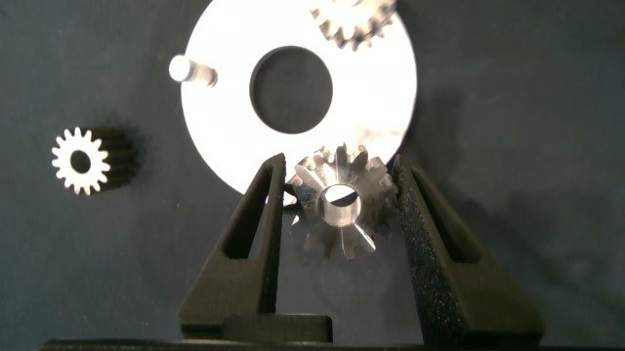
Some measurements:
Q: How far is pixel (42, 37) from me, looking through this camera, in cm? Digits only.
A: 21.1
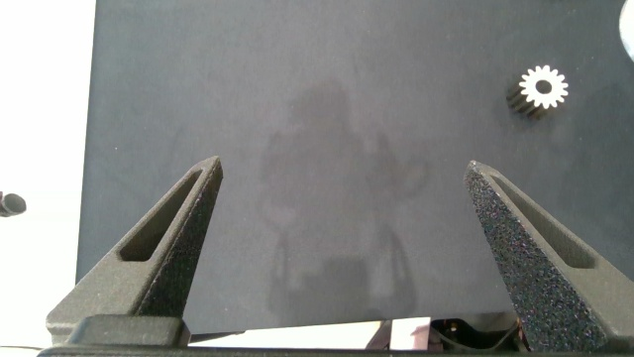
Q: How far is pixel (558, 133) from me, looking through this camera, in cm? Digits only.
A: 30.6
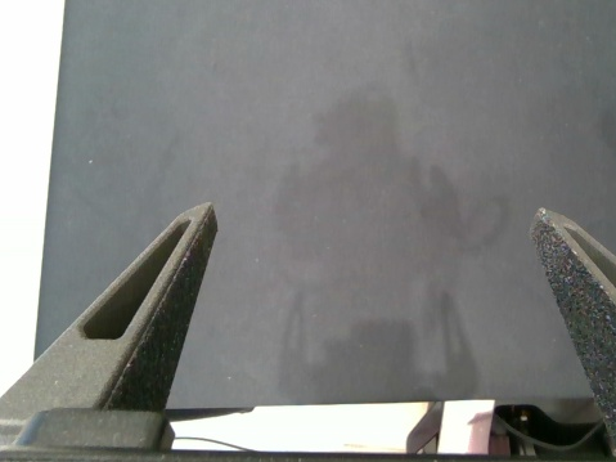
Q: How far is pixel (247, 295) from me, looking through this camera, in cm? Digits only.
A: 30.5
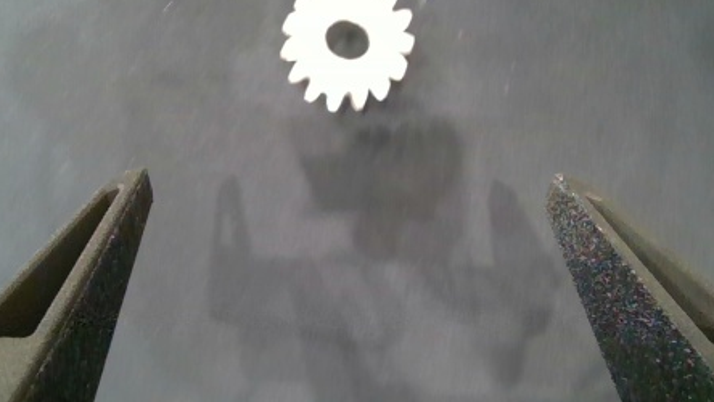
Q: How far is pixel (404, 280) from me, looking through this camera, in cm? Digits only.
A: 20.2
